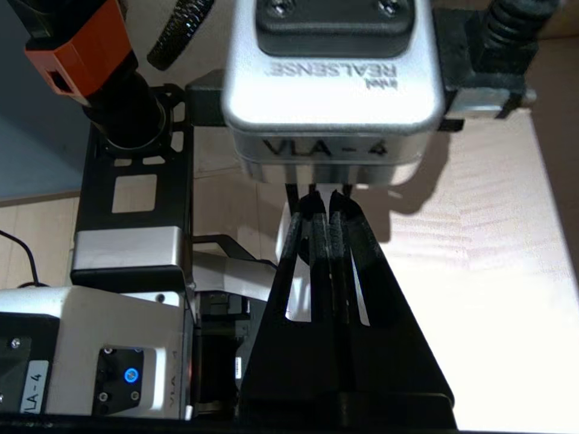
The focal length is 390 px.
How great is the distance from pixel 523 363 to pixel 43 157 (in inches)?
45.34

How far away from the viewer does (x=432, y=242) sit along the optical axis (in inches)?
12.62

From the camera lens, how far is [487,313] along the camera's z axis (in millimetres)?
296

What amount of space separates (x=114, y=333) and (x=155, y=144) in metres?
0.296

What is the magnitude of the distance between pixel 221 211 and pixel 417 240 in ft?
2.981

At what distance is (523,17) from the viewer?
0.068m

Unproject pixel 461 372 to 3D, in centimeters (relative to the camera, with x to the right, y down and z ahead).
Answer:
(12.7, 11.5, 28.5)

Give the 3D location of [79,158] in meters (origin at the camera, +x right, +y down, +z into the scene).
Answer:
(-0.587, -0.163, 1.091)

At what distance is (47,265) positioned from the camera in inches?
46.94

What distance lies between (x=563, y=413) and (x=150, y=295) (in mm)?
419

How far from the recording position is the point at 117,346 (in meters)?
0.320

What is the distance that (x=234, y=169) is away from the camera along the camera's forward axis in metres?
1.221

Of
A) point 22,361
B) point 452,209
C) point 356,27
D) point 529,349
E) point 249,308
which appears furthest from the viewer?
point 249,308

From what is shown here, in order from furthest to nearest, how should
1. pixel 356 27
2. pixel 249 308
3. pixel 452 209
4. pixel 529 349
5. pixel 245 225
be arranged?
pixel 245 225 > pixel 249 308 > pixel 452 209 > pixel 529 349 > pixel 356 27

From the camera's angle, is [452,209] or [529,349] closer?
[529,349]

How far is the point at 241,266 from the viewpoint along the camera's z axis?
86.5 centimetres

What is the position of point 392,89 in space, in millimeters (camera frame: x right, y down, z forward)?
(19, -23, 71)

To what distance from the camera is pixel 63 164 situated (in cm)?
107.8

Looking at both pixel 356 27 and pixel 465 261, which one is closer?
pixel 356 27

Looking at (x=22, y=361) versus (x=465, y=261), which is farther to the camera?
(x=465, y=261)

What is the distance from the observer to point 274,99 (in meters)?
0.071

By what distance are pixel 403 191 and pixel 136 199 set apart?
359mm

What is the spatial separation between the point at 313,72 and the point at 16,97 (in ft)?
3.323
